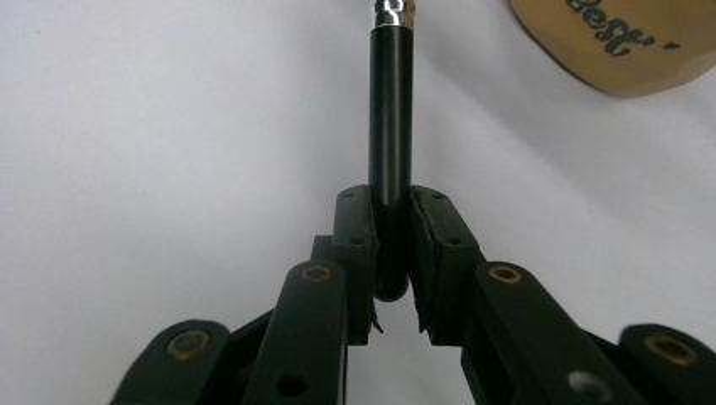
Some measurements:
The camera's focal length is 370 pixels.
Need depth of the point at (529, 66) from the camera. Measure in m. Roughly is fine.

The depth is 0.15 metres.

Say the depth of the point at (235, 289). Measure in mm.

It's 140 millimetres away.

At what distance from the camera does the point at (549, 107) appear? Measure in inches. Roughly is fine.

I'd say 6 inches.

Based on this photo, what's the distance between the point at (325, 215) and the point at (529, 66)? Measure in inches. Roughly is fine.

Around 4 inches.

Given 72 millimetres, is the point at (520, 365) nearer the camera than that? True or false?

true

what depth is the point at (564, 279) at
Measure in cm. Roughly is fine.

14 centimetres from the camera.

